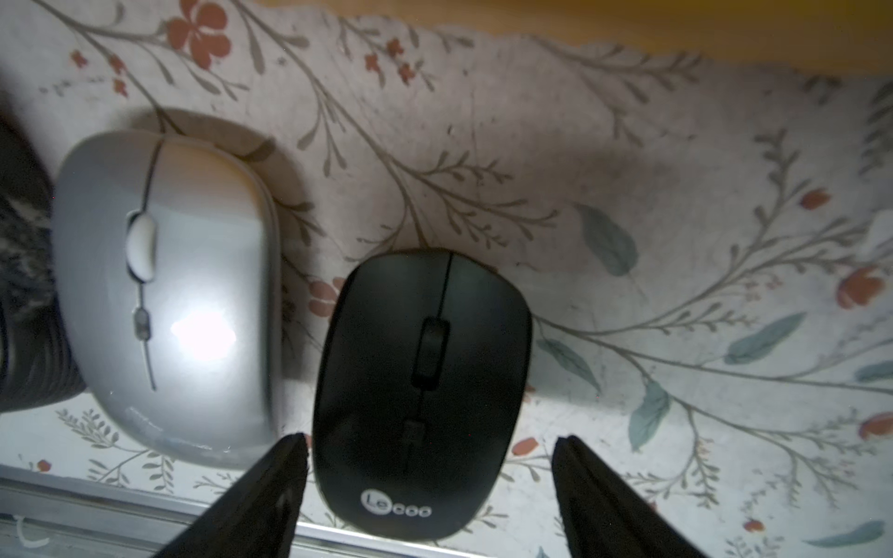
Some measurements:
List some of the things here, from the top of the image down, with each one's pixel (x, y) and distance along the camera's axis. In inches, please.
1. silver computer mouse: [166, 256], 3.0 in
2. black computer mouse: [422, 380], 3.3 in

